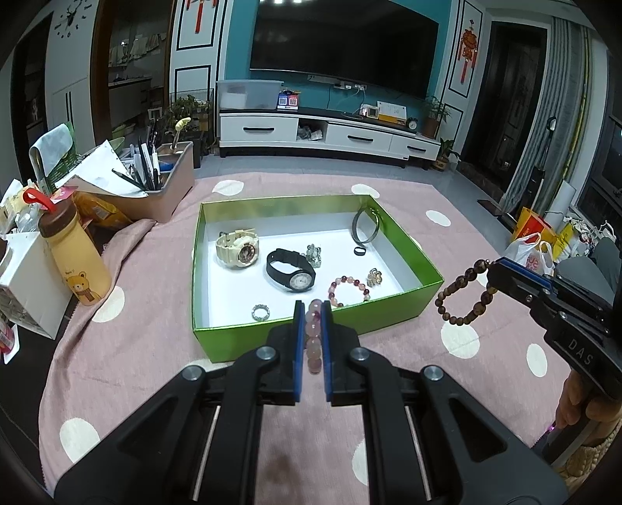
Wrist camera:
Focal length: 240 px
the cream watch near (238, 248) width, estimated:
62 mm
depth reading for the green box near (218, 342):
190 mm
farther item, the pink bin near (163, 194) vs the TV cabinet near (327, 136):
the TV cabinet
